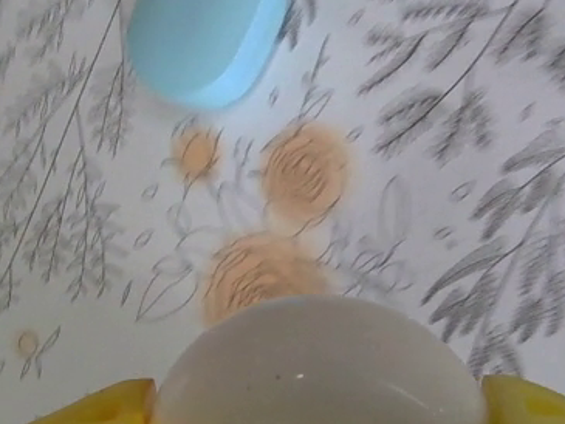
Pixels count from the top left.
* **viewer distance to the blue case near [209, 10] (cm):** 18
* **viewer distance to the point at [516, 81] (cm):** 17
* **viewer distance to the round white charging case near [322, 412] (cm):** 7
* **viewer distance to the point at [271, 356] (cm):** 8
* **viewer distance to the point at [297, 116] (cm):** 19
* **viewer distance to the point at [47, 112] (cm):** 22
